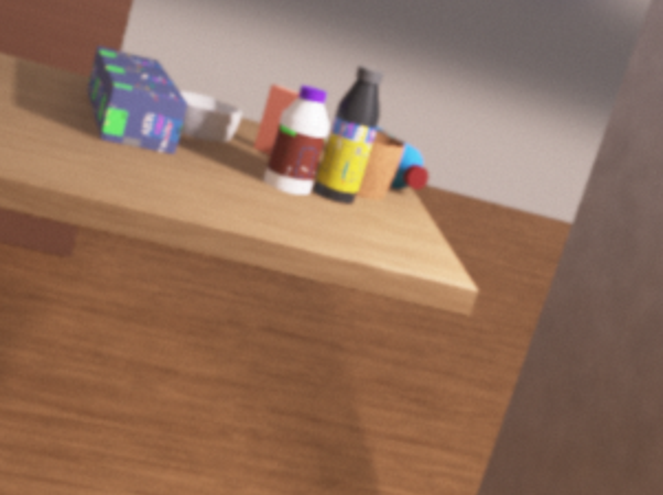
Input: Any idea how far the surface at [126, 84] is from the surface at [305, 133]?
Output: 20 centimetres
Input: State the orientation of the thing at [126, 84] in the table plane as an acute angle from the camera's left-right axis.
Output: 72°
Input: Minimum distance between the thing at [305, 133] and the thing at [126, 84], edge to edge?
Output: 10 centimetres
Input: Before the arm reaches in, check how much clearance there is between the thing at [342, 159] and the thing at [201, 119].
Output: 16 centimetres
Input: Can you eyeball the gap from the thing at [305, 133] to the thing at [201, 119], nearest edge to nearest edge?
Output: 13 centimetres
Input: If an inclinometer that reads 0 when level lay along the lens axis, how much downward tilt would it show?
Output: 17°
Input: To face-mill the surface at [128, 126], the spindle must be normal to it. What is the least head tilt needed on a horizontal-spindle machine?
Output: 0°
